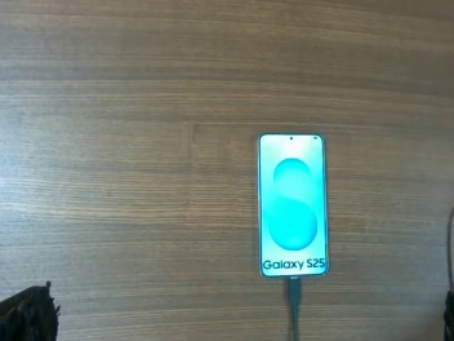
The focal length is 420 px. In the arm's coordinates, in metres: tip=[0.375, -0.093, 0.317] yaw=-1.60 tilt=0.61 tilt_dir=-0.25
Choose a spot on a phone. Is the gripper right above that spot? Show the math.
Phone: pixel (290, 151)
Where the gripper would land: (205, 242)
Offset right in the image ≈ 0.085 m
Offset up in the image ≈ 0.094 m
Image right, in the arm's axes = (cos(yaw), sin(yaw)) = (cos(-1.60), sin(-1.60)) = (-0.029, -1.000)
Image up, in the arm's axes = (-sin(yaw), cos(yaw)) = (1.000, -0.029)
Move = offset right × image right + offset up × image up = 0.085 × (-0.029, -1.000) + 0.094 × (1.000, -0.029) = (0.092, -0.088) m
Goal = tip + move = (0.375, -0.093) + (0.092, -0.088) = (0.467, -0.181) m
Length of the move = √(0.092² + (-0.088)²) = 0.127 m
Lined up (within 0.02 m)? 0.127 ≥ 0.02, so no
